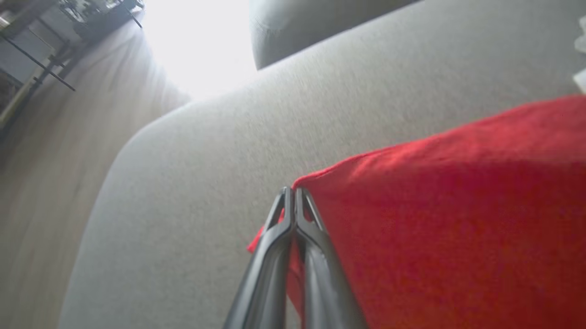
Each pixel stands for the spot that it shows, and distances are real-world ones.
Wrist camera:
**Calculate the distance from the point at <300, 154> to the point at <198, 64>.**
About 1.160 metres, straight-line.

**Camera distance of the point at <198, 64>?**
Roughly 1.114 metres.

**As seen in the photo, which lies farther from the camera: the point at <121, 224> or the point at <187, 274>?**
I think the point at <121, 224>.

